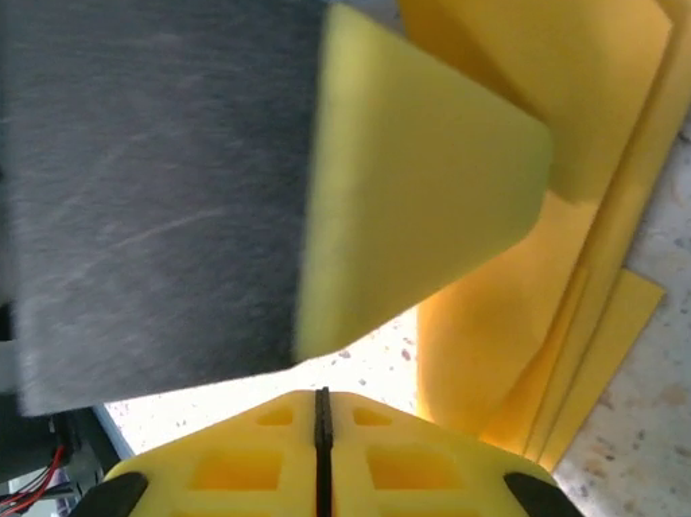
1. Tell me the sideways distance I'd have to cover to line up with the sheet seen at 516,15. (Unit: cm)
right: 3.0 cm
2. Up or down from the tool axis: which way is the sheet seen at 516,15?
up
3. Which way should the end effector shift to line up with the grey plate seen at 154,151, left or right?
left
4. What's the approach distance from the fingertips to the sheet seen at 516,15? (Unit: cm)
roughly 2.1 cm
